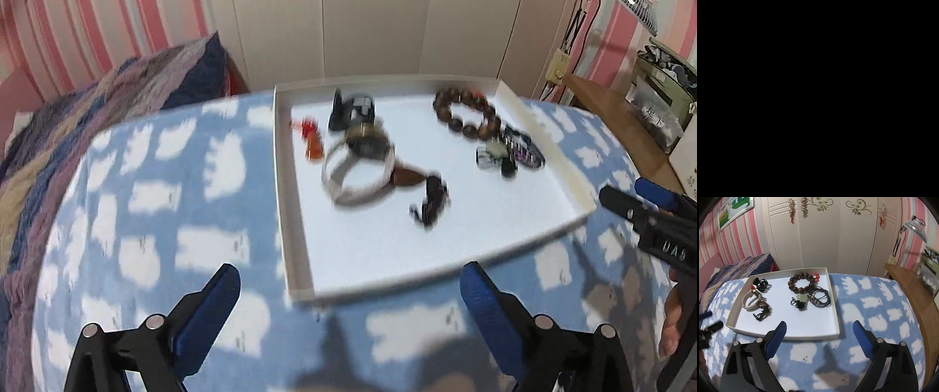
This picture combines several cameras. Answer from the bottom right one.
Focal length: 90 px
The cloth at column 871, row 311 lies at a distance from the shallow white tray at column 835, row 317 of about 11.6 centimetres.
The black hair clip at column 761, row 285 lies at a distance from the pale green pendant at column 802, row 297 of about 16.0 centimetres.
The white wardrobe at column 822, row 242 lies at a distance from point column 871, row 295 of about 81.1 centimetres.
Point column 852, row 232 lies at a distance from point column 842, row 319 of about 91.0 centimetres.
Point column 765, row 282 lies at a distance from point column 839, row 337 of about 29.2 centimetres.
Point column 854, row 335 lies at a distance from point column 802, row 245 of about 96.4 centimetres.
